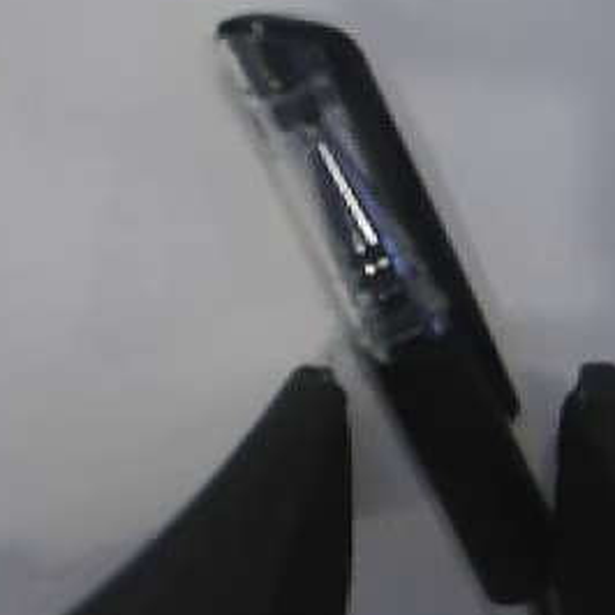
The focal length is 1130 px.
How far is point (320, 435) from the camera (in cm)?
10.0
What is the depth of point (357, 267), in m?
0.12
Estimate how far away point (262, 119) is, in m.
0.12
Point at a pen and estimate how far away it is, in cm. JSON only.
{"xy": [350, 172], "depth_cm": 11.9}
